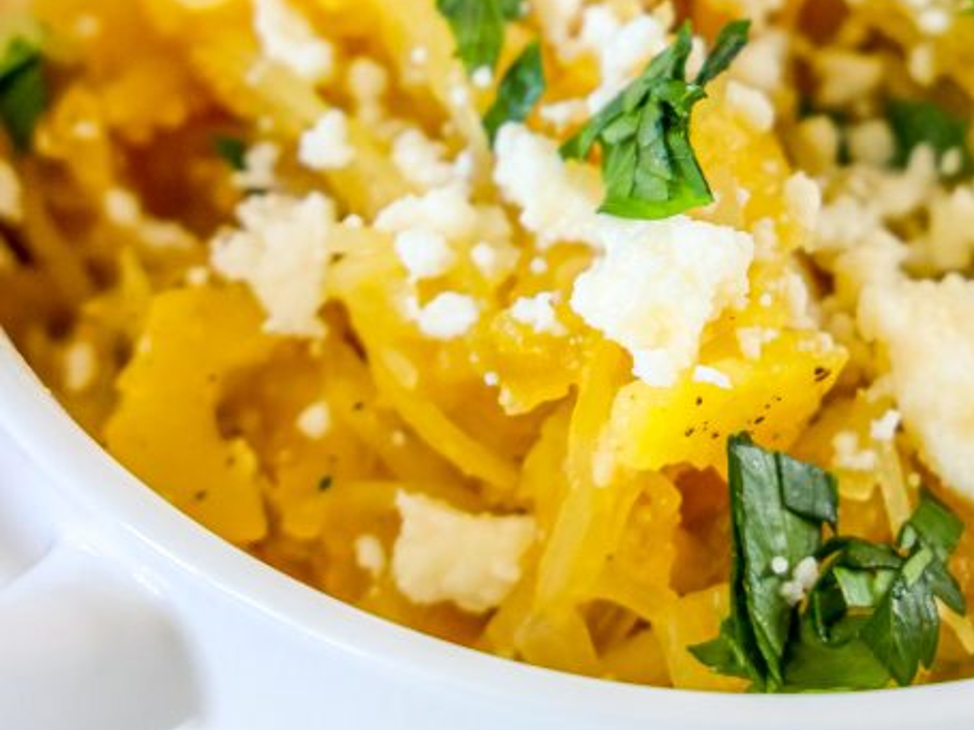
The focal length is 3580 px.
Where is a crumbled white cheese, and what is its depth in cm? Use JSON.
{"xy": [628, 257], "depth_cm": 28.0}
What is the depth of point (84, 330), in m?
0.306
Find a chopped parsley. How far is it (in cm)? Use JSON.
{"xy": [825, 585], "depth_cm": 27.3}
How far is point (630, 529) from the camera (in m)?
0.280
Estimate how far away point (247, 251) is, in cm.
30.1
